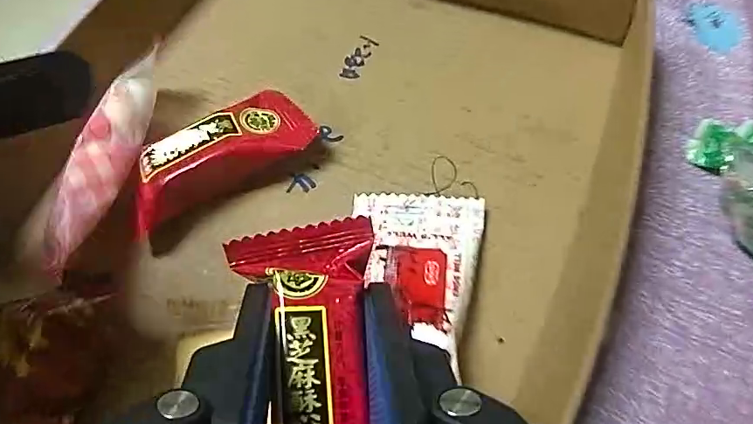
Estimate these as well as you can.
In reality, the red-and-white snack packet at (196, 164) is 2.6 centimeters wide.
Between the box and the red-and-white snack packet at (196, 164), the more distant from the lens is the box.
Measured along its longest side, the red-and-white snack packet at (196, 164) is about 6.2 centimeters.
